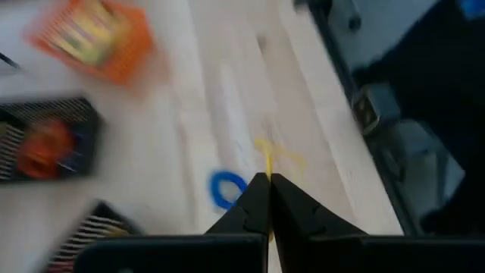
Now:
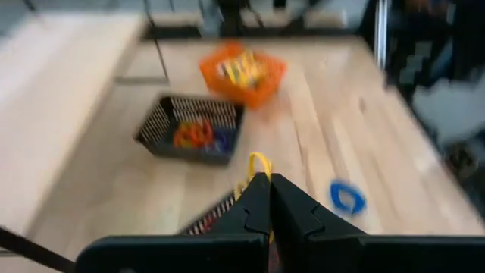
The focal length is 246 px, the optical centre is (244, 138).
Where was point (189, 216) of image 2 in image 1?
[55, 250]
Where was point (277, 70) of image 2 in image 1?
[138, 19]
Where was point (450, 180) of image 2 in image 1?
[358, 134]
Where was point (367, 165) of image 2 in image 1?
[259, 135]
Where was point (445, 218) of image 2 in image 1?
[346, 185]
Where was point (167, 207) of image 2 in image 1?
[30, 244]
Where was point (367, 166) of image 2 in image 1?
[259, 136]
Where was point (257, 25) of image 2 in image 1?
out of view
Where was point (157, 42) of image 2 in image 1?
out of view
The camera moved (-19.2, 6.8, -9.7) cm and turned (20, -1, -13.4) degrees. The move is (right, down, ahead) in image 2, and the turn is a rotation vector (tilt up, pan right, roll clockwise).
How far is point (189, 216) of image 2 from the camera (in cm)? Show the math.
Match in image 1: (55, 250)
Lens distortion: small
Without the rotation = (55, 250) rotated by (-20, 1, 13.4) degrees = (-15, 311)
Parallax in x = -15 − 189 = -204 px
Pixels from centre = -15 − 244 = -259 px
Depth = (focal length × move right − pixels from centre × move ahead) ÷ parallax = (246 × (-19.2) − (-259) × (-9.7)) ÷ (-204) = (-4723.2 − 2512.3) ÷ (-204) = -7235.5 ÷ (-204) = 35.5 cm
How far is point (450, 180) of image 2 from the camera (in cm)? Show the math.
Match in image 1: (358, 134)
Lens distortion: small
Without the rotation = (358, 134) rotated by (-20, 1, 13.4) degrees = (359, 253)
Parallax in x = 359 − 450 = -91 px
Pixels from centre = 359 − 244 = 115 px
Depth = (focal length × move right − pixels from centre × move ahead) ÷ parallax = (246 × (-19.2) − 115 × (-9.7)) ÷ (-91) = (-4723.2 − (-1115.5)) ÷ (-91) = -3607.7 ÷ (-91) = 39.6 cm
